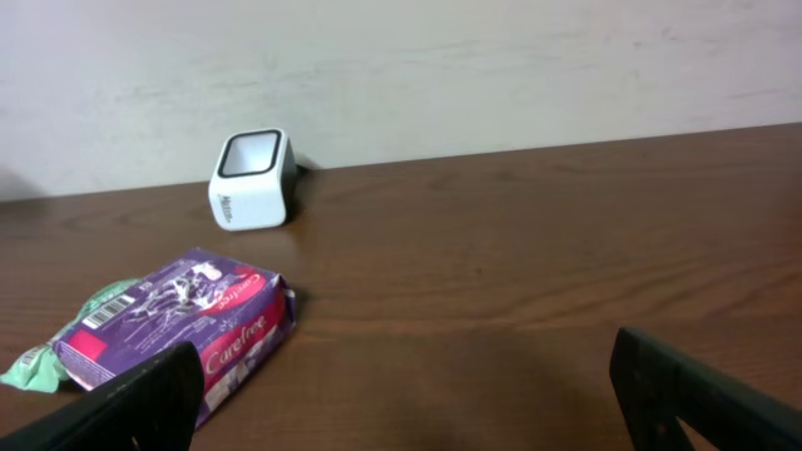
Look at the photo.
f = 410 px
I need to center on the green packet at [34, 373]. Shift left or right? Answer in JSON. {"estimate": "left"}
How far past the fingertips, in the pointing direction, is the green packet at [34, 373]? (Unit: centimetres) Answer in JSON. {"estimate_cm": 15.7}
